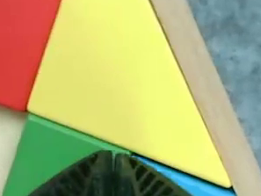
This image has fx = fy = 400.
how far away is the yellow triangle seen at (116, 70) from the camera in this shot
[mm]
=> 122mm
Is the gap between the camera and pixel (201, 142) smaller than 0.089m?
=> no
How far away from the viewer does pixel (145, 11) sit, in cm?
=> 11.9cm
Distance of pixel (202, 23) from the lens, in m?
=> 0.126m
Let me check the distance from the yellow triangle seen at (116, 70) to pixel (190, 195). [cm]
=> 4.3cm
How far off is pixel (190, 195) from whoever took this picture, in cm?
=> 10.3cm
